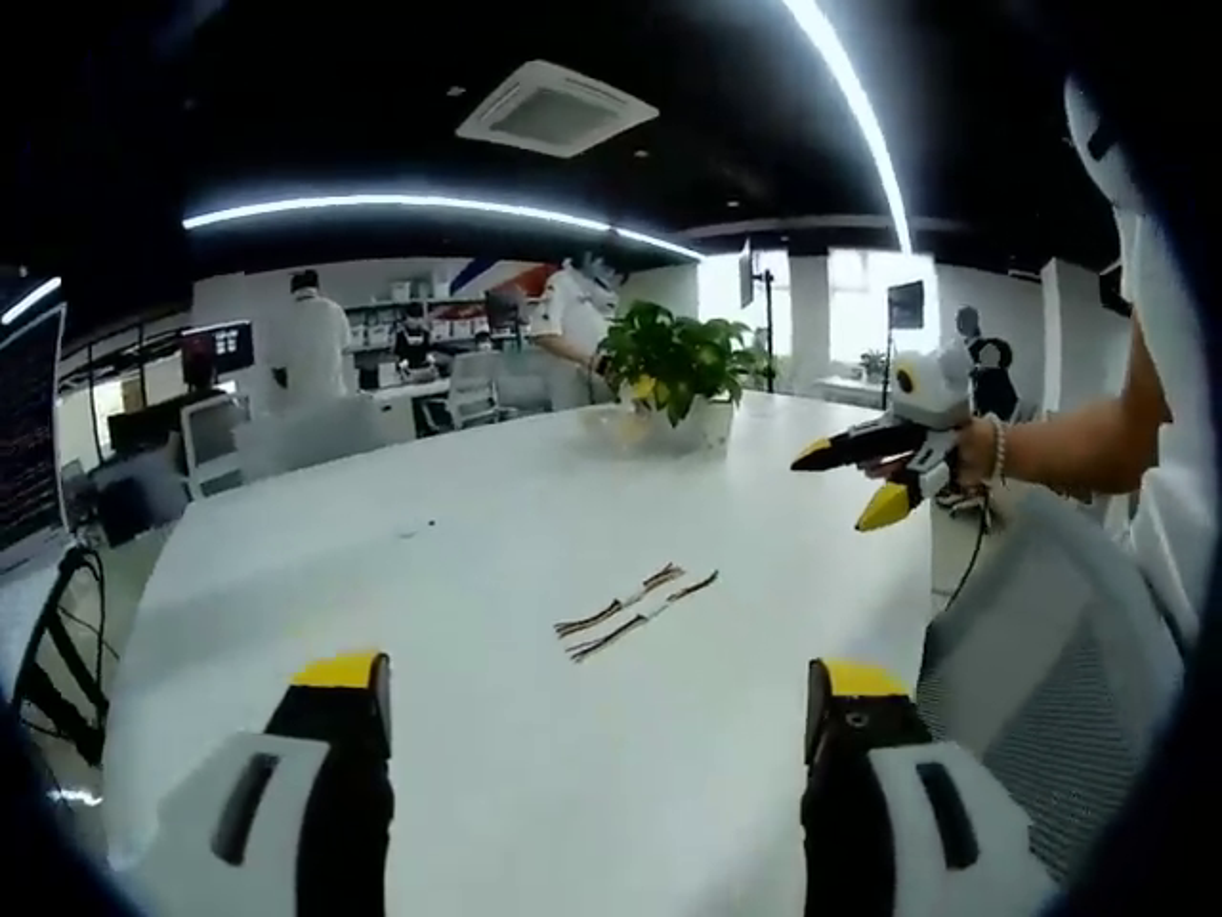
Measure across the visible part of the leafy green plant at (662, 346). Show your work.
Actual span ≈ 33.0 cm
Opposite edges: (617, 317), (742, 396)
Apparent span = √((742 − 617)² + (396 − 317)²) = 148 px
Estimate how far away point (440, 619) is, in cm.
33.8
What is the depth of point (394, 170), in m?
2.65
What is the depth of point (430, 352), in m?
4.46
